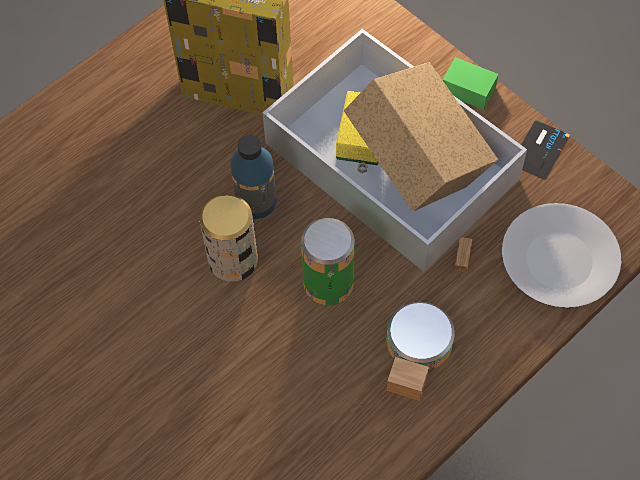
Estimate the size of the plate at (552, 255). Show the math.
Actual size ≈ 15.5 cm
Edge pixels: (502, 255), (620, 255)
Size in pixels = 620 - 502 = 118 px
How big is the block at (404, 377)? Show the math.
Actual size ≈ 4.4 cm
Edge pixels: (390, 373), (424, 383)
Size in pixels = √((424 - 390)² + (383 - 373)²) = 35 px
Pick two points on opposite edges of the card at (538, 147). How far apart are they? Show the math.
Actual size ≈ 5.3 cm
Edge pixels: (523, 140), (557, 157)
Size in pixels = √((557 - 523)² + (157 - 140)²) = 38 px
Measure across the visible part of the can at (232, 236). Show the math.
Actual size ≈ 6.3 cm
Edge pixels: (204, 241), (254, 234)
Size in pixels = √((254 - 204)² + (241 - 234)²) = 50 px
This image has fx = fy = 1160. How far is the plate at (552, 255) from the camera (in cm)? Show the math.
Depth = focal length · actual size / size in pixels = 1160 · 15.5 / 118 = 152.4 cm
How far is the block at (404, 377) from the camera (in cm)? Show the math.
Depth = focal length · actual size / size in pixels = 1160 · 4.4 / 35 = 145.8 cm
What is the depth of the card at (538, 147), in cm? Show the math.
Depth = focal length · actual size / size in pixels = 1160 · 5.3 / 38 = 161.8 cm
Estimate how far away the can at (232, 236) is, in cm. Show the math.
Depth = focal length · actual size / size in pixels = 1160 · 6.3 / 50 = 146.2 cm
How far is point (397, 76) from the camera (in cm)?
152.5
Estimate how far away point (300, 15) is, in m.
1.76
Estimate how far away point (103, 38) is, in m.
2.58
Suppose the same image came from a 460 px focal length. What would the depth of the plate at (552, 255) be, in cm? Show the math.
Depth = focal length · actual size / size in pixels = 460 · 15.5 / 118 = 60.4 cm
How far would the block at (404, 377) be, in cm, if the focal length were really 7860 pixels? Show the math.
Depth = focal length · actual size / size in pixels = 7860 · 4.4 / 35 = 988.1 cm
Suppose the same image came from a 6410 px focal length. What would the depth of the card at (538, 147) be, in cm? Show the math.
Depth = focal length · actual size / size in pixels = 6410 · 5.3 / 38 = 894.0 cm
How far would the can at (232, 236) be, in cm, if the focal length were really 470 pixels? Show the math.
Depth = focal length · actual size / size in pixels = 470 · 6.3 / 50 = 59.2 cm
